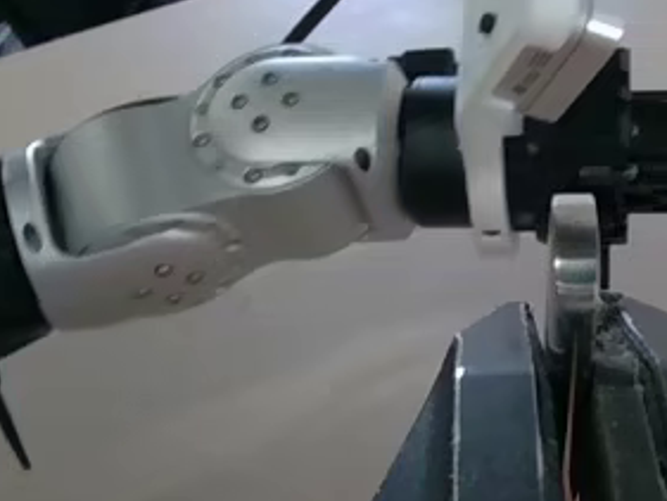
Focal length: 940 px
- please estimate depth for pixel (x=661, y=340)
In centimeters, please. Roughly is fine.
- Approximately 8 centimeters.
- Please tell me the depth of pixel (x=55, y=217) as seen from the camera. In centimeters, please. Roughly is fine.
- That's 29 centimeters.
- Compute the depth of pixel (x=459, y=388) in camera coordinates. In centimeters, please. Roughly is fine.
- Depth: 8 centimeters.
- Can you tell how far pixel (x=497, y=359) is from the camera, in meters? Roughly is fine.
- I'd estimate 0.08 meters.
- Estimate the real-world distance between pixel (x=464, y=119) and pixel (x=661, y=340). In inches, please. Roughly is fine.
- About 7 inches apart.
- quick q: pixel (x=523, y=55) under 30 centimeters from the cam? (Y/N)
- Y
